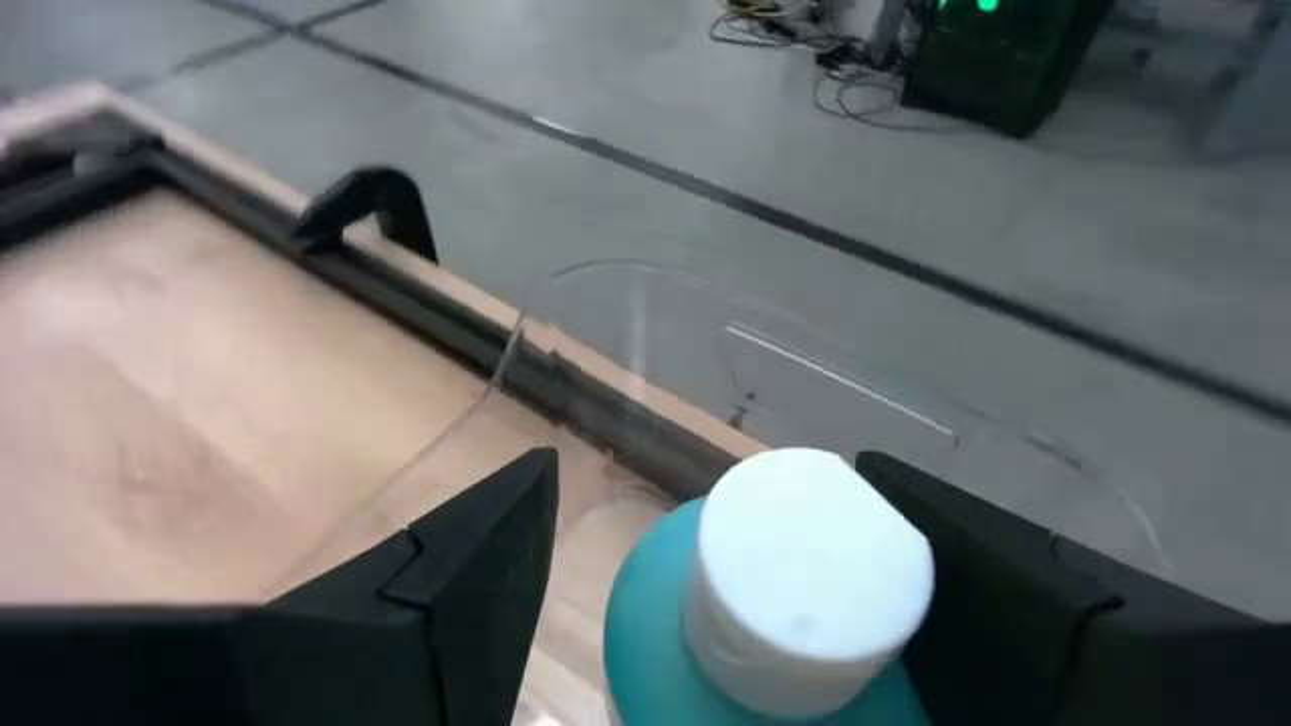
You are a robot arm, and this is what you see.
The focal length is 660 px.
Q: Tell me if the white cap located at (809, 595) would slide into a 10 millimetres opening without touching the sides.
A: no
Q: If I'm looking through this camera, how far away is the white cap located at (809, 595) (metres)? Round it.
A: Approximately 0.07 metres.
